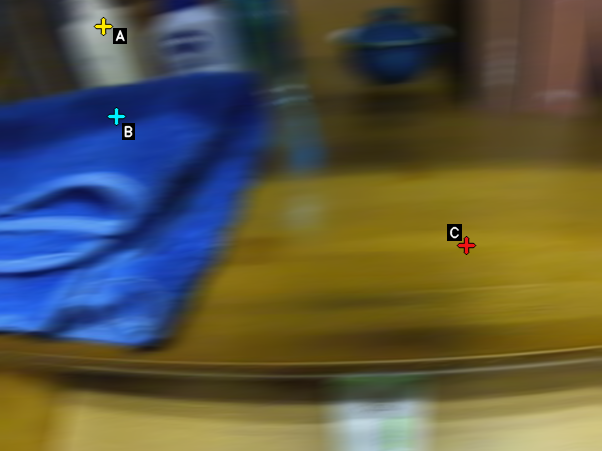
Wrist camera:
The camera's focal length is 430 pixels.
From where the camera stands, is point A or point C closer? point C
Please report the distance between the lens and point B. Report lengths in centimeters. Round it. 20
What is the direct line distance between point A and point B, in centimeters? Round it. 15
